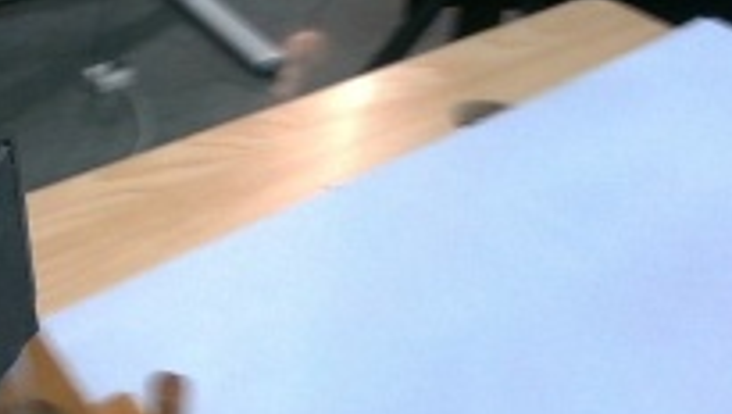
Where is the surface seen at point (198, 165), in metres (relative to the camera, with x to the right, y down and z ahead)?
(-0.093, -0.023, 0.424)

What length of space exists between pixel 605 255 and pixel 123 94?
1.309m

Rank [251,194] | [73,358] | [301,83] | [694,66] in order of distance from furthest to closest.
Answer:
[301,83] → [694,66] → [251,194] → [73,358]

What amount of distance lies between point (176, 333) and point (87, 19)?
160.1 centimetres

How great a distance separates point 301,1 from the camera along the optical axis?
1.930 meters

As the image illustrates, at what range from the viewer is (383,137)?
18.44 inches

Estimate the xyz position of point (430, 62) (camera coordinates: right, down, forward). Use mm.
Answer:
(45, -103, 548)

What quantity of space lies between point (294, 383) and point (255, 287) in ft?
0.168

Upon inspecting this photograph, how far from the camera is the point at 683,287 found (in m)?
0.376

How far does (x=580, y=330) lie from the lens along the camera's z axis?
0.345 meters

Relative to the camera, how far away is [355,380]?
1.008 feet

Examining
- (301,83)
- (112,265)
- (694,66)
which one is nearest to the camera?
(112,265)

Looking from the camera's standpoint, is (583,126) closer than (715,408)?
No

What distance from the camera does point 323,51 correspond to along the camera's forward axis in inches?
69.20

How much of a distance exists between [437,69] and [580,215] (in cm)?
17.8

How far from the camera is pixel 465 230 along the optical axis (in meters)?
0.385

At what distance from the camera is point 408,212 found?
0.389 m

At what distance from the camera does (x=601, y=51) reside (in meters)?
0.594

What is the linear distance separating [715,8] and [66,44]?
4.173 ft

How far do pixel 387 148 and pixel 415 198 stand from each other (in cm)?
7.0

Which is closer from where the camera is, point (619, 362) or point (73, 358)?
point (73, 358)

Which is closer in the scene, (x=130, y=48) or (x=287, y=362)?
(x=287, y=362)

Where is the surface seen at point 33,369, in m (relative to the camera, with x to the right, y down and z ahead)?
(-0.083, 0.040, 0.193)
